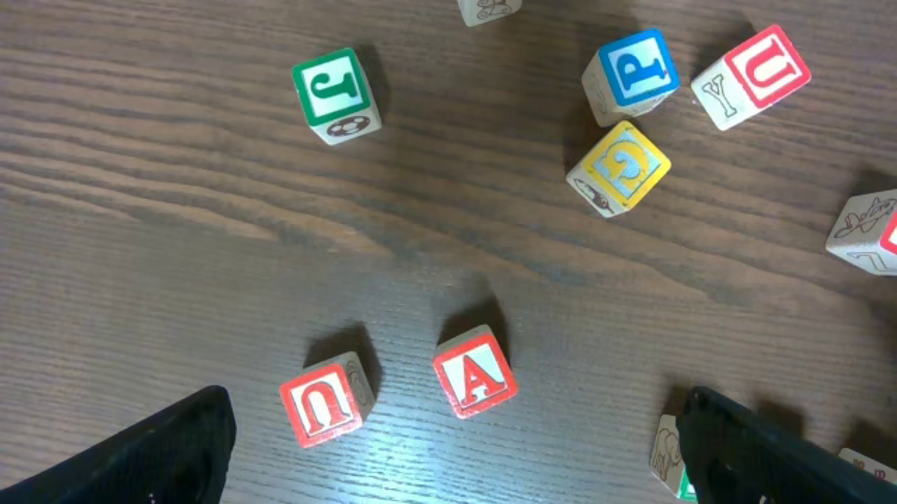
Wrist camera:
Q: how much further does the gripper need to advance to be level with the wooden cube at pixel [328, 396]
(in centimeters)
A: Approx. 8.0 centimetres
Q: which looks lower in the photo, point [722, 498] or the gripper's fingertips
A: Point [722, 498]
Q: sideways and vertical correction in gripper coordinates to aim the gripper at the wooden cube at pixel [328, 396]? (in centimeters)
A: 5.3 centimetres to the left, then 7.2 centimetres down
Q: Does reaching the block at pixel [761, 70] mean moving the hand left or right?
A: Right
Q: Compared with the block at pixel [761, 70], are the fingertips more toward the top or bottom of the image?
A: Bottom
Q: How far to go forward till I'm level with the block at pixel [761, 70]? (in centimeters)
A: Approx. 14.6 centimetres
